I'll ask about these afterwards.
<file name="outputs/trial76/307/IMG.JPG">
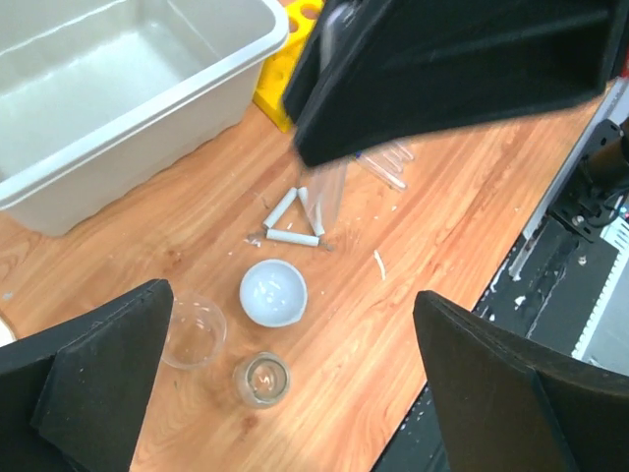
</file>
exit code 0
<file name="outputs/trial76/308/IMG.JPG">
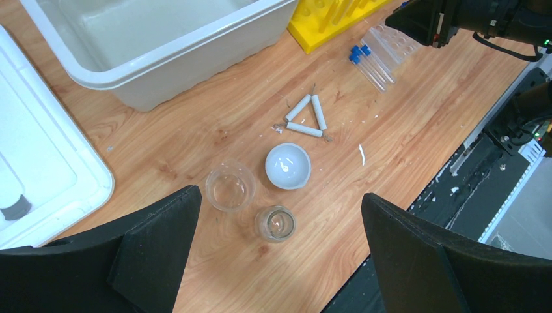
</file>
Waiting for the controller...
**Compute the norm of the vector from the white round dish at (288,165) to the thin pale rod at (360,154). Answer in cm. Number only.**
12.5

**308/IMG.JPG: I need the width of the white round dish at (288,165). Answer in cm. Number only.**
6.6

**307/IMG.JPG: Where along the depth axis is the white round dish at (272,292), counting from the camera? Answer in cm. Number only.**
41.0

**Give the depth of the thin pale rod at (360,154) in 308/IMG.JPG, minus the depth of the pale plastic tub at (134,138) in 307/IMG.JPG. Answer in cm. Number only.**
11.6

